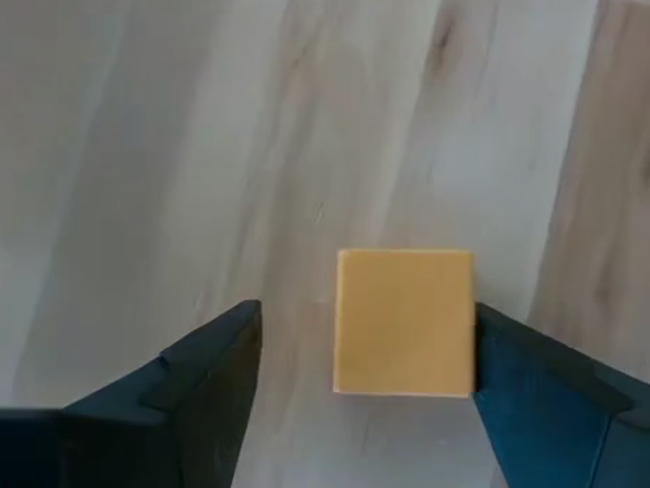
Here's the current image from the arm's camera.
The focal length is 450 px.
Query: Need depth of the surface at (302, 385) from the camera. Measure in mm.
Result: 119 millimetres
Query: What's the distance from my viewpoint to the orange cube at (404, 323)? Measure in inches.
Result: 3.7 inches
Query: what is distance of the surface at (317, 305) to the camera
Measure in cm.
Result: 12.1 centimetres
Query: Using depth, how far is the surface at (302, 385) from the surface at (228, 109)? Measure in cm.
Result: 8.0 centimetres
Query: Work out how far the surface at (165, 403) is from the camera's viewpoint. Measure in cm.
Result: 6.1 centimetres
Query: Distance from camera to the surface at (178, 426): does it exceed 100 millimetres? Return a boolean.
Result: false
